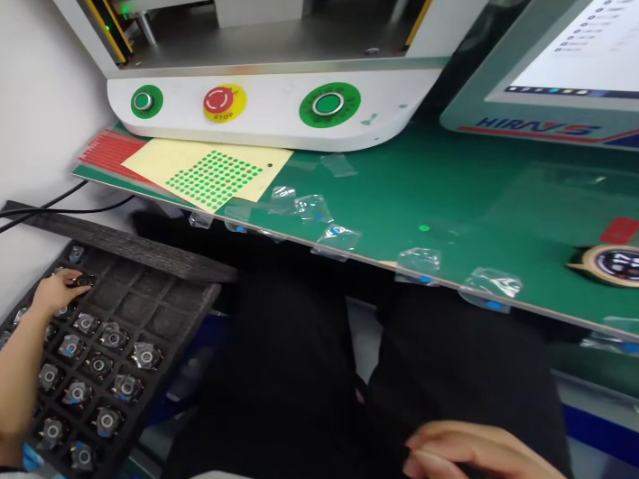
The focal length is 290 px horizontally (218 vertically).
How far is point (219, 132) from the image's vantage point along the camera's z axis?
383 mm

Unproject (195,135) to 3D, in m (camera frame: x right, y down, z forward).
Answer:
(-0.158, -0.201, 0.392)

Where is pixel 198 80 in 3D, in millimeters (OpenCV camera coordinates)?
(-141, -279, 359)

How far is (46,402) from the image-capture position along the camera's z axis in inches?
13.14

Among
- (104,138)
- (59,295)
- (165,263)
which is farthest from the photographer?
(104,138)

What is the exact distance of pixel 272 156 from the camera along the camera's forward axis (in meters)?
0.41

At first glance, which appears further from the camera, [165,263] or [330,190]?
[330,190]

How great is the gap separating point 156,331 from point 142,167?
35.5 cm

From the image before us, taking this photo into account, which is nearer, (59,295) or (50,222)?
(50,222)

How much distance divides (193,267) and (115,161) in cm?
29.3

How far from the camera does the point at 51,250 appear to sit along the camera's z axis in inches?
17.30

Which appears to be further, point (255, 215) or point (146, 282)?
point (146, 282)

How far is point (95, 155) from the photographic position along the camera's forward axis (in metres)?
0.39

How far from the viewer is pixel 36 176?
345 millimetres

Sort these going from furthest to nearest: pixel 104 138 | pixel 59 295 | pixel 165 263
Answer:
1. pixel 104 138
2. pixel 59 295
3. pixel 165 263

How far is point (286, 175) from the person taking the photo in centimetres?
40.1

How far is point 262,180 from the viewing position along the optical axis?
0.39m

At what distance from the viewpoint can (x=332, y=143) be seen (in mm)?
393

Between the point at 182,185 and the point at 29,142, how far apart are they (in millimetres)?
286

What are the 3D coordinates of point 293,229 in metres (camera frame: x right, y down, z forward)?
(-0.026, -0.015, 0.366)

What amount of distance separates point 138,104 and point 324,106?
0.815 feet

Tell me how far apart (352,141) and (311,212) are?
0.11 meters

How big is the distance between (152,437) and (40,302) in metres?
0.75
